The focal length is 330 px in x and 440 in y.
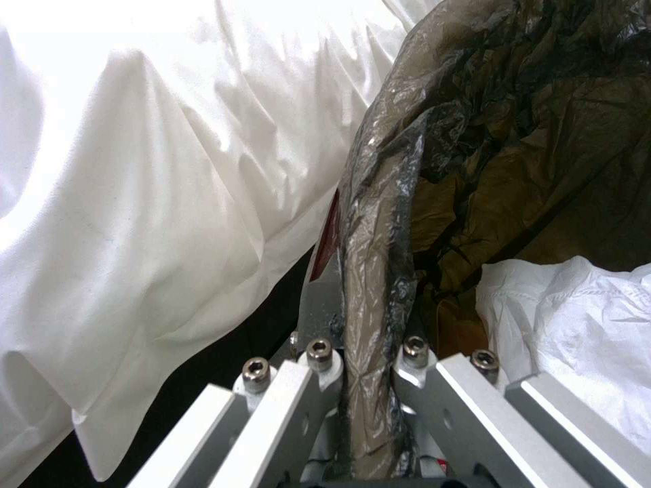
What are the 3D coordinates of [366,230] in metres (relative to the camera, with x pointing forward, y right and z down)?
(0.111, 0.014, -0.004)

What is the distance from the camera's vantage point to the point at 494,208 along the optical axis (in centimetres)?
20.9

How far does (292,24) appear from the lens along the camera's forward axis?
0.372 meters

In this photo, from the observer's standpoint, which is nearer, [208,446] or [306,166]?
[208,446]

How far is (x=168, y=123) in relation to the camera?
215 millimetres

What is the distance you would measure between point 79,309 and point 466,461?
172mm

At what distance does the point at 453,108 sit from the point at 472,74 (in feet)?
0.041

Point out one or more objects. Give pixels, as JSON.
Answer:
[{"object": "white tissue", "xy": [577, 324]}]

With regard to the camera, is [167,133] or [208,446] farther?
[167,133]

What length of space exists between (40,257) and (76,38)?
92 millimetres

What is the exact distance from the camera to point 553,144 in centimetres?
18.7

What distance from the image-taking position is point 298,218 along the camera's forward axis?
0.401m

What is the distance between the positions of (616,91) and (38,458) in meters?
0.361

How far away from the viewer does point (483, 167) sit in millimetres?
193

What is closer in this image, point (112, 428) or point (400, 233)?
point (400, 233)

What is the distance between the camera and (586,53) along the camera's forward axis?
6.08 inches

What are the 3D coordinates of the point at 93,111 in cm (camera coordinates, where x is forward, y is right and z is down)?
(16.7, -11.7, -5.2)

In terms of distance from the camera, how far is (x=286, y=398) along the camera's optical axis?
3.22 inches
